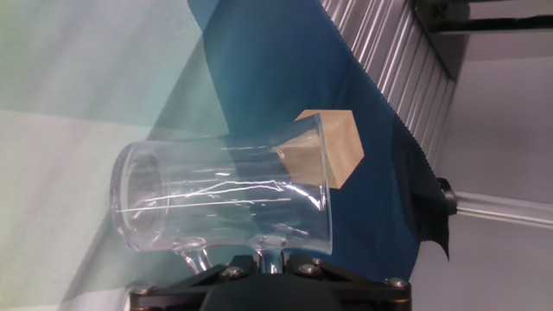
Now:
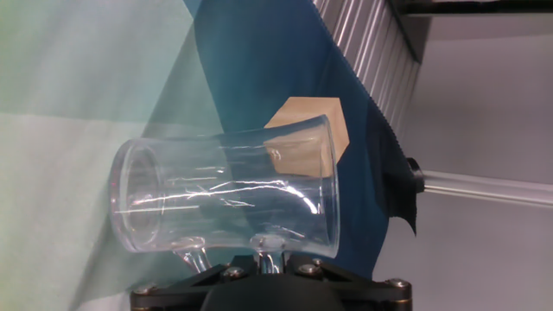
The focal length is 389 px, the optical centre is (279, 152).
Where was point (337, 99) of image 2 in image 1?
[349, 111]
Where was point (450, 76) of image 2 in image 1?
[491, 96]
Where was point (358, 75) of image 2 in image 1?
[382, 91]
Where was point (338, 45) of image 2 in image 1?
[359, 61]
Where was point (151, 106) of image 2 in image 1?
[157, 111]
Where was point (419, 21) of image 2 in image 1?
[453, 39]
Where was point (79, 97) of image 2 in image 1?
[85, 99]
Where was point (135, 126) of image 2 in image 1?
[139, 130]
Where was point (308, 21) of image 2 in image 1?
[325, 36]
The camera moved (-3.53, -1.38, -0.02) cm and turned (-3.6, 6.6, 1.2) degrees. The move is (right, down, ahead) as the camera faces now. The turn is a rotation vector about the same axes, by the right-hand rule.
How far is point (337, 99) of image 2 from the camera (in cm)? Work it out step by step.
Match in image 1: (349, 111)
Lens distortion: small
Corrected for the turn = (349, 111) rotated by (3.6, -6.6, -1.2) degrees = (303, 86)
Disparity in x = 303 - 337 = -34 px
Pixels from centre = 303 - 279 = 24 px
Depth = (focal length * move right - pixels from centre * move ahead) / disparity = (389 * (-3.53) - 24 * (-0.02)) / (-34) = (-1373.17 - (-0.48)) / (-34) = -1372.69 / (-34) = 40.4 cm
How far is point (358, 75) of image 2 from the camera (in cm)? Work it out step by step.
Match in image 1: (382, 91)
Lens distortion: small
Corrected for the turn = (382, 91) rotated by (3.6, -6.6, -1.2) degrees = (335, 66)
Disparity in x = 335 - 358 = -23 px
Pixels from centre = 335 - 279 = 56 px
Depth = (focal length * move right - pixels from centre * move ahead) / disparity = (389 * (-3.53) - 56 * (-0.02)) / (-23) = (-1373.17 - (-1.12)) / (-23) = -1372.05 / (-23) = 59.7 cm
